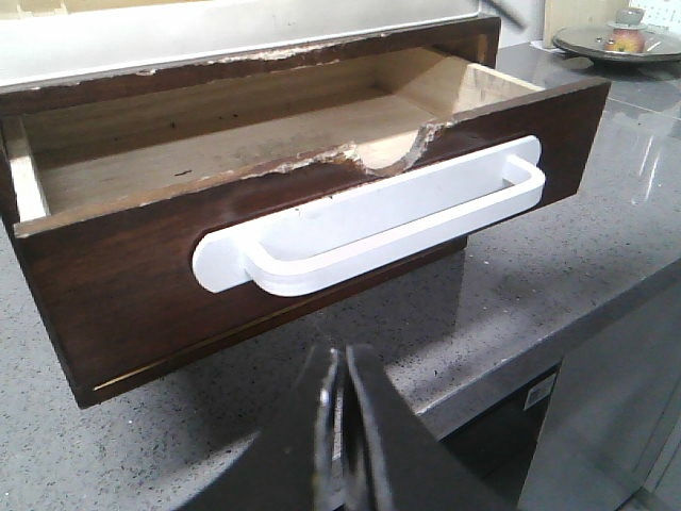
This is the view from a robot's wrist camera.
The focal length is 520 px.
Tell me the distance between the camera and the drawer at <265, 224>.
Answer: I'd say 227 mm.
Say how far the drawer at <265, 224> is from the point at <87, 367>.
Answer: 95 mm
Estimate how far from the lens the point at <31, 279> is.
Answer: The depth is 190 mm.
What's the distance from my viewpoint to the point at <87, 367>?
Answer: Roughly 221 mm from the viewpoint.
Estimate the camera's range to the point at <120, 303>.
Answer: 214 mm or so.
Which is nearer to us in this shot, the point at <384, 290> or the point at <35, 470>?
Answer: It looks like the point at <35, 470> is nearer.
